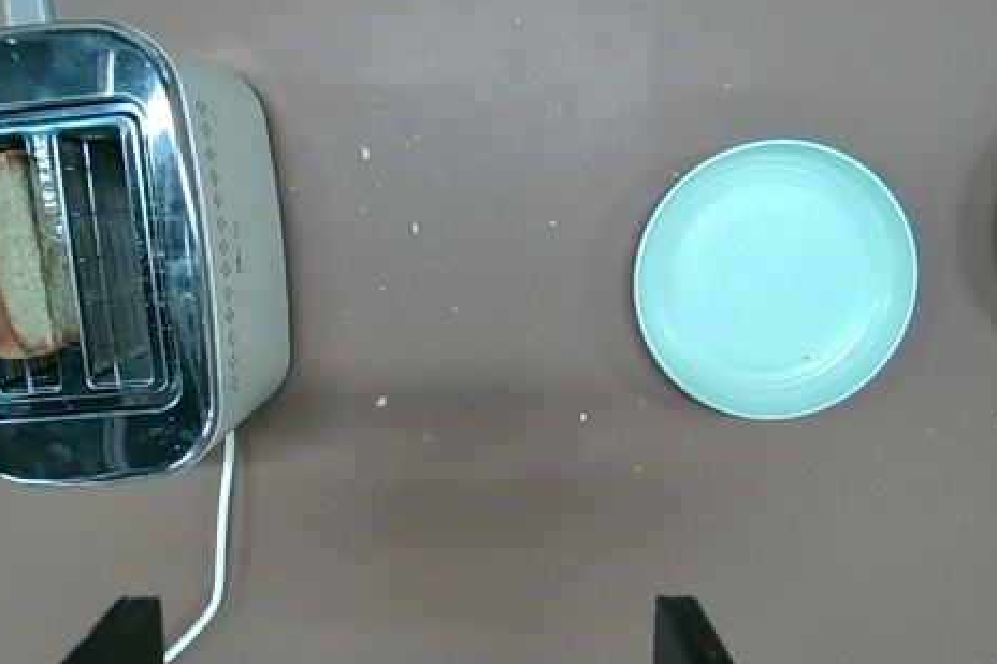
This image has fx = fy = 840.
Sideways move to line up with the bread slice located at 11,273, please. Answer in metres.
0.21 metres left
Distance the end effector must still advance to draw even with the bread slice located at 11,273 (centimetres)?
25 centimetres
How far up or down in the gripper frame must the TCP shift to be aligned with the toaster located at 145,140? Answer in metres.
0.12 metres up
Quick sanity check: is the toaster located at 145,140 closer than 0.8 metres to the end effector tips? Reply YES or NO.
YES
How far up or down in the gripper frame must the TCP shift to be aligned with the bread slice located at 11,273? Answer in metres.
0.05 metres up
